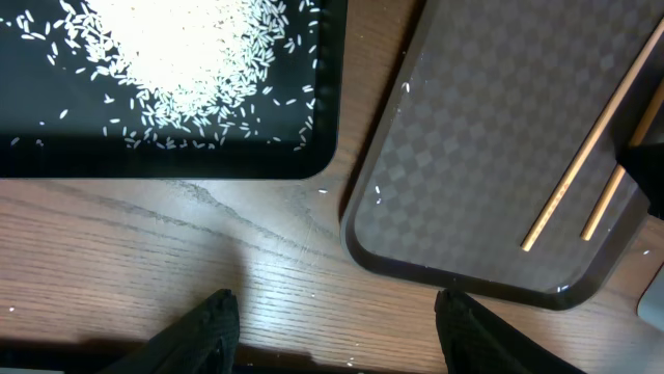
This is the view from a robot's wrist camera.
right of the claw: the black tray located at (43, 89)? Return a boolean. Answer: false
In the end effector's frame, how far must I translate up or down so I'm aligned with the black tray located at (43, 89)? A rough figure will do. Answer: up 4 centimetres
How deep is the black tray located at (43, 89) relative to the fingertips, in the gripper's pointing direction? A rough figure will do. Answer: around 14 centimetres
